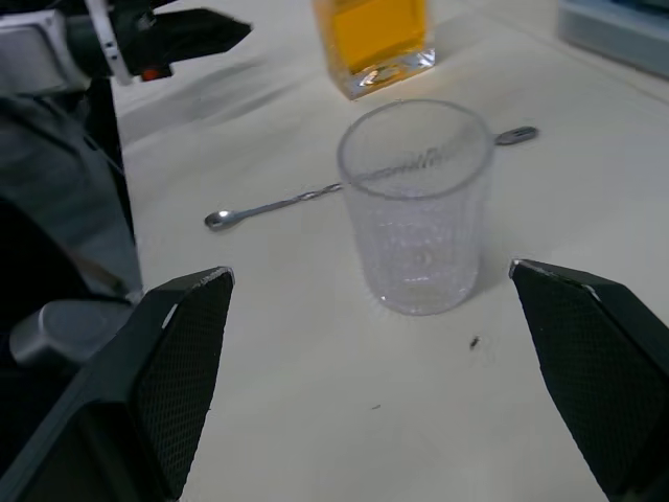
Looking at the spot at (460,203) and the spot at (439,111), the camera sits closer to the spot at (460,203).
The depth offset of the spot at (397,284) relative to the spot at (528,310) is 11 cm.
Looking through the camera, the spot at (273,86) is about 41 cm away.
Going straight from the spot at (460,203) to the spot at (439,111) covers 6 cm.
The spot at (653,369) sits 6 cm from the camera.
The spot at (238,113) and the spot at (273,86) are 5 cm apart.
The photo places the spot at (238,113) at a depth of 39 cm.
As the crow flies, the spot at (397,284) to the spot at (528,310) is 11 cm.
